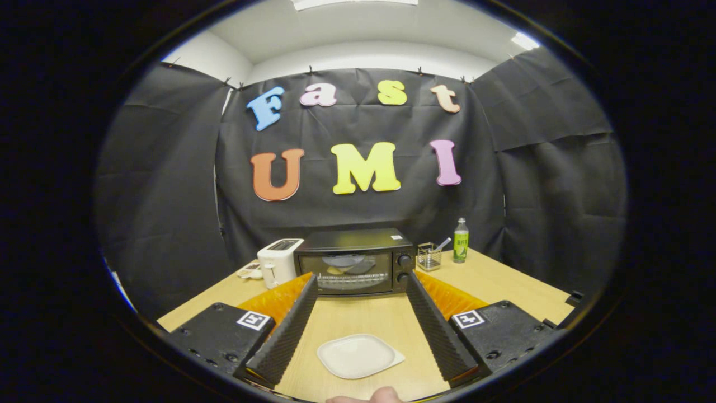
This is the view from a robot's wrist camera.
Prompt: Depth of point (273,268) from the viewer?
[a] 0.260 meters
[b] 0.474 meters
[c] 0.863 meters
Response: b

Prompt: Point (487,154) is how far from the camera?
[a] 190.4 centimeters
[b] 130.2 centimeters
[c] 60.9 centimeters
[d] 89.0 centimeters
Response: d

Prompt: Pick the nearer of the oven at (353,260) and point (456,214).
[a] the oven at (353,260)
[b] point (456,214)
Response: a

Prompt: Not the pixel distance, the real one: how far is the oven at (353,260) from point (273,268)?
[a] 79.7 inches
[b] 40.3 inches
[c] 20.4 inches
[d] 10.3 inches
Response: d

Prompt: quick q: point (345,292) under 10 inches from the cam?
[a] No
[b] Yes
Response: a

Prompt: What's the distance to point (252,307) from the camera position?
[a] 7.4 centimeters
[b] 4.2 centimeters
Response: a

